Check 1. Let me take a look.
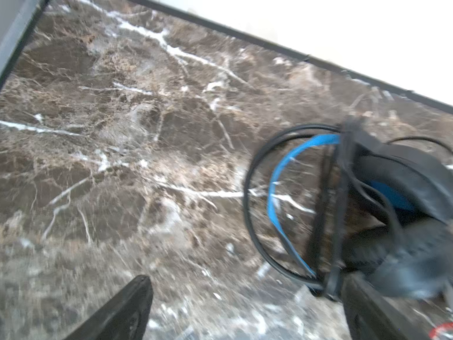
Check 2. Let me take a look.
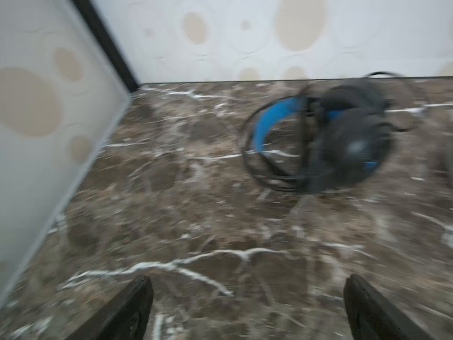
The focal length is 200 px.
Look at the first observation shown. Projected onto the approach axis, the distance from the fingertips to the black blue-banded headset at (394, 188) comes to 10.8cm.
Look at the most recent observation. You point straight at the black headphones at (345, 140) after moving 12.1cm right and 1.8cm up.
